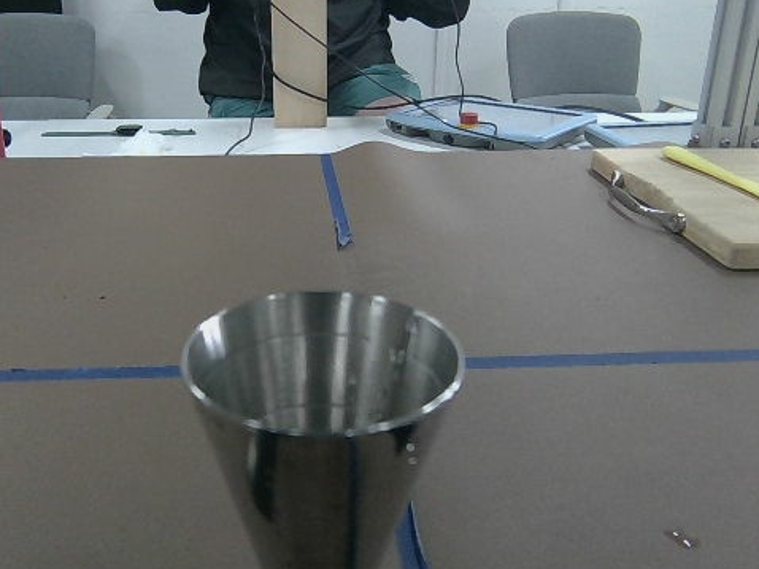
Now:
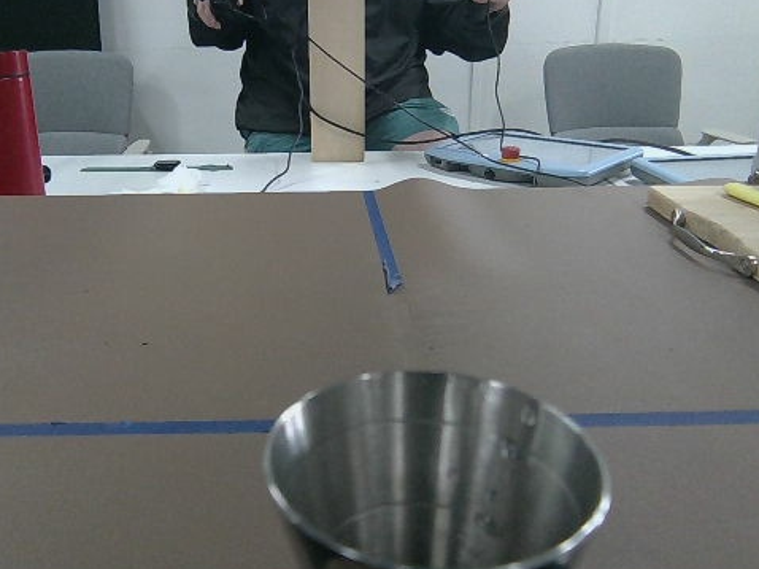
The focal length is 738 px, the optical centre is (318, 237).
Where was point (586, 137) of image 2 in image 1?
[545, 103]
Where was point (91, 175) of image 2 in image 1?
[52, 140]
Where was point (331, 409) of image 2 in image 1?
[243, 324]
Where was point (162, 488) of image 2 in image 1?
[117, 426]
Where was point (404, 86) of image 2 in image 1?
[366, 52]
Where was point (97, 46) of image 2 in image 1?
[58, 9]
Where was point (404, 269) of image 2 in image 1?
[355, 227]
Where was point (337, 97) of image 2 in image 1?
[299, 62]
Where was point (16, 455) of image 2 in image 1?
out of view
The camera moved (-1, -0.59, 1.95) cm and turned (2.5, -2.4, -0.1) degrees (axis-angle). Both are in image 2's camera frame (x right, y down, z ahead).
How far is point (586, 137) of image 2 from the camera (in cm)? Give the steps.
Same point in image 1: (545, 103)
Lens distortion: small
Without the rotation = (545, 103) rotated by (-2.5, 2.4, 0.1) degrees = (578, 135)
Disparity in x = 578 − 586 = -8 px, too small to triangulate
Depth by eye ≈ 222.0 cm
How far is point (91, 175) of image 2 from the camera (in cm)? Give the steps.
Same point in image 1: (52, 140)
Lens distortion: small
Without the rotation = (52, 140) rotated by (-2.5, 2.4, 0.1) degrees = (88, 173)
Disparity in x = 88 − 91 = -3 px, too small to triangulate
Depth by eye ≈ 124.1 cm
